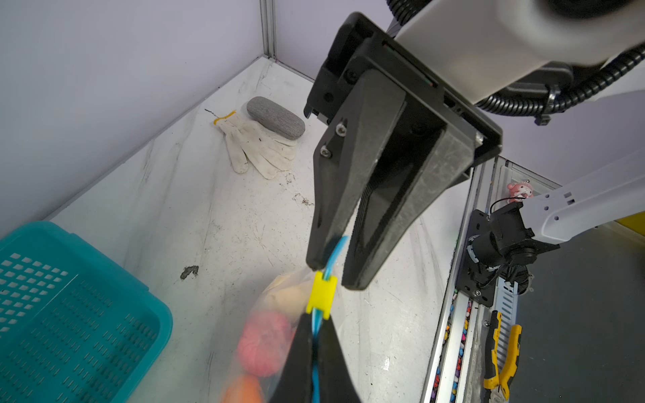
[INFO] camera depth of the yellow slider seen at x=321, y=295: 9 centimetres
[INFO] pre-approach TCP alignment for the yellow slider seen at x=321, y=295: 0 centimetres to the right, then 2 centimetres up
